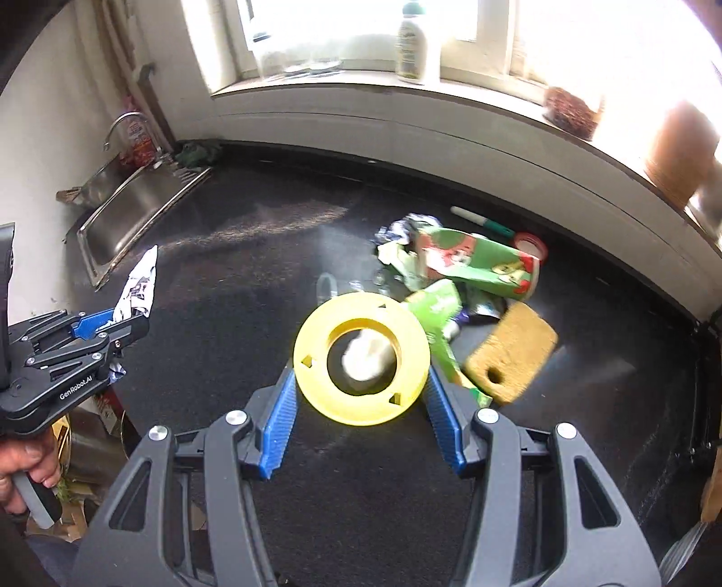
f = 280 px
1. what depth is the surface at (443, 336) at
About 20.5 cm
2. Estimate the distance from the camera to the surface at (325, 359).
About 11.5 cm
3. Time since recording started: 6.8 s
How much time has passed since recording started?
6.8 seconds have passed since recording started.
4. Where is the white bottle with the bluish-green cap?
On the windowsill
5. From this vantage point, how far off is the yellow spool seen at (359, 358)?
About 23.2 cm
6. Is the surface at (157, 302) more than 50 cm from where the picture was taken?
Nope
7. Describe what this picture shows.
A gripper with blue-padded fingers holds a yellow ring over a dark countertop scattered with wrappers and a sponge, while a second hand-held gripper on the left holds a crumpled wrapper near a sink.
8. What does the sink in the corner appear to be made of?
Shiny metal, likely stainless steel
